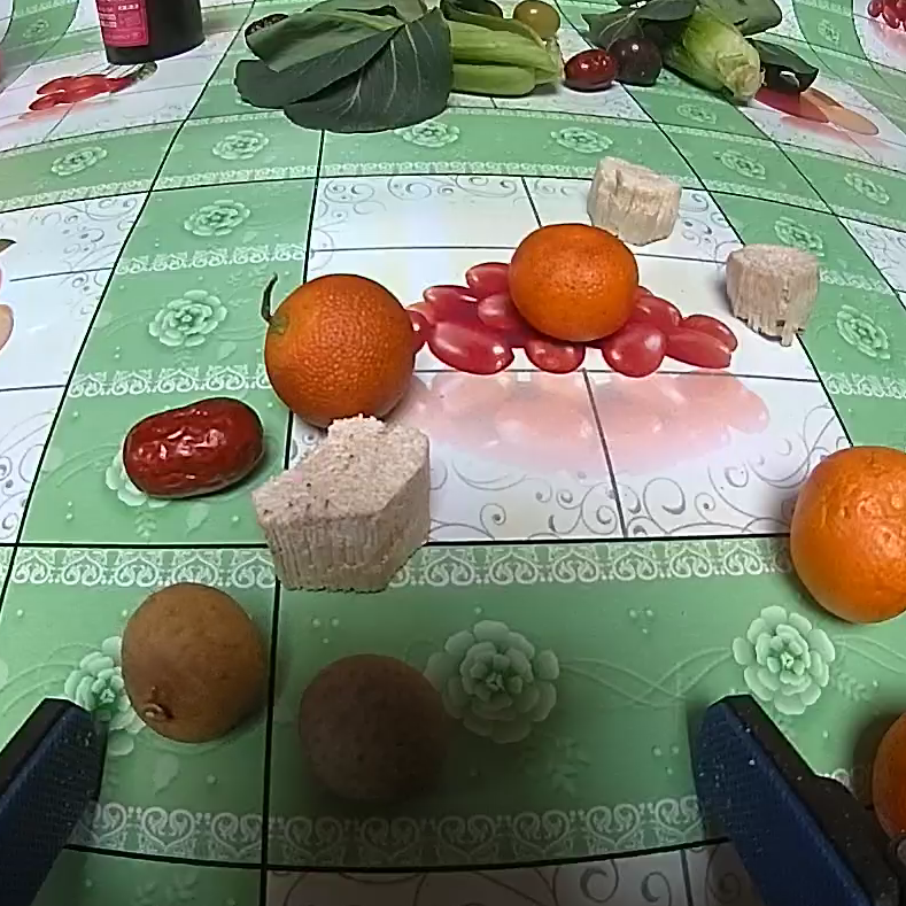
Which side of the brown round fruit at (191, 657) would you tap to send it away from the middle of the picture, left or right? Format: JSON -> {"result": "right"}
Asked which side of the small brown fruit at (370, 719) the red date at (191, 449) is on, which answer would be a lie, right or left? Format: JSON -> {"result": "right"}
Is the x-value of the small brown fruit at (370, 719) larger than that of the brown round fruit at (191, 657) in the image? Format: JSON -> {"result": "yes"}
